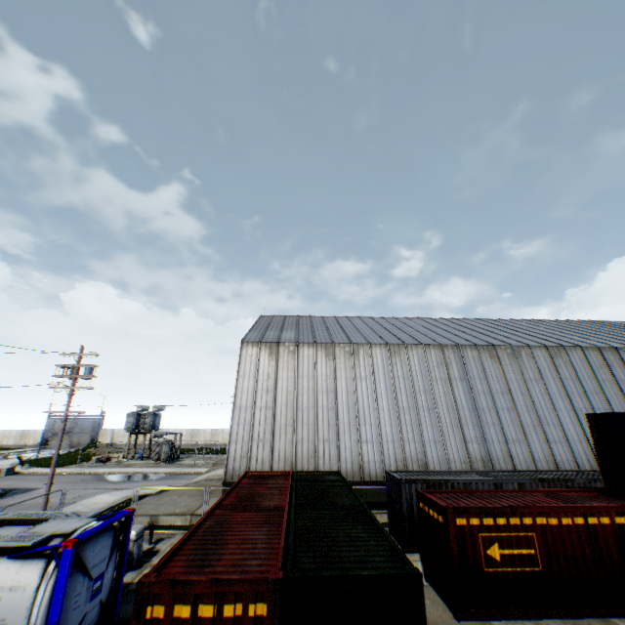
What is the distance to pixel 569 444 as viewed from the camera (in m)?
21.4

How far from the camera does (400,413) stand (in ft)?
72.5

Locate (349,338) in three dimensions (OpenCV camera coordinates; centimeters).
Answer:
(305, 215, 2600)

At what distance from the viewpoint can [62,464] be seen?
39.9 metres

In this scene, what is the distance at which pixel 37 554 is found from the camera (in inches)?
296

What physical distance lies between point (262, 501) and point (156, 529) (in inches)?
401

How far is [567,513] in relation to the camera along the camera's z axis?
10523mm

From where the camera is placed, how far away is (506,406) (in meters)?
22.7

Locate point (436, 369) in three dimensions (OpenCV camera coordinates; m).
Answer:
(9.48, 4.38, 23.97)

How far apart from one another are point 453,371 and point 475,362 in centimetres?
204

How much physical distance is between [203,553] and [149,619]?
1.60 m

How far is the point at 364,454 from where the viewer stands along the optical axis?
20578 millimetres

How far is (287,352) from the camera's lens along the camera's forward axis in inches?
952

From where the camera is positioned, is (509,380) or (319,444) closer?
(319,444)

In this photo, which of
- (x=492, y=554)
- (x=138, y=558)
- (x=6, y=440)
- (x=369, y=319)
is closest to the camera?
(x=492, y=554)

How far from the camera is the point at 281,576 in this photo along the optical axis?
5.74m

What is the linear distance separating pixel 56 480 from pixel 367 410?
3208 centimetres

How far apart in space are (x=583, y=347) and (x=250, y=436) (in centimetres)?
2727

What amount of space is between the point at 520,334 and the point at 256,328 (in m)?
25.1

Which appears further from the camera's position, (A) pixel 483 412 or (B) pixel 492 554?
(A) pixel 483 412

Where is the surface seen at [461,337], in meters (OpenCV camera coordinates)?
(13.10, 2.19, 27.48)

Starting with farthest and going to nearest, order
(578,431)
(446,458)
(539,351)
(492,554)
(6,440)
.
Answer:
(6,440)
(539,351)
(578,431)
(446,458)
(492,554)

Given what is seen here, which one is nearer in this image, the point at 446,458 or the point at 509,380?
the point at 446,458
